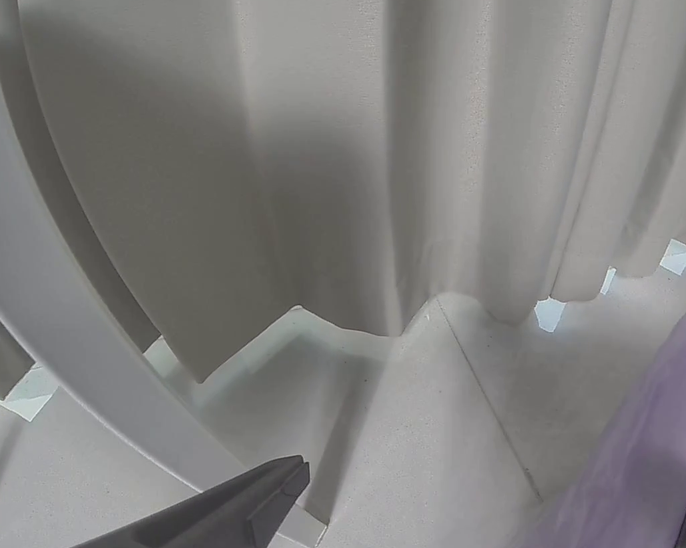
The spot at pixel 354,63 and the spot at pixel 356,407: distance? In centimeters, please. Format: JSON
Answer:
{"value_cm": 33.1}
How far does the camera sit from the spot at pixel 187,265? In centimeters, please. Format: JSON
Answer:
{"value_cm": 33.8}
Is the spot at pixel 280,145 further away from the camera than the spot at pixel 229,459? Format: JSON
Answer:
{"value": true}
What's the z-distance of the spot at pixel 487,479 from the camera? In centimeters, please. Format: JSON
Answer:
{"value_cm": 28.4}
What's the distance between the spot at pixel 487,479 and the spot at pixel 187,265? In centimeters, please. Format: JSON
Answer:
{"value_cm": 35.5}
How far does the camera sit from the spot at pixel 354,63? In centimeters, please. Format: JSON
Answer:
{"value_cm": 23.0}
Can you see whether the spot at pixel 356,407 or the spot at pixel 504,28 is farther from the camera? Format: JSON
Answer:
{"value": "spot at pixel 356,407"}
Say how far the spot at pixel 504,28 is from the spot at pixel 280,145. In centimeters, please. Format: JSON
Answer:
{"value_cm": 22.0}
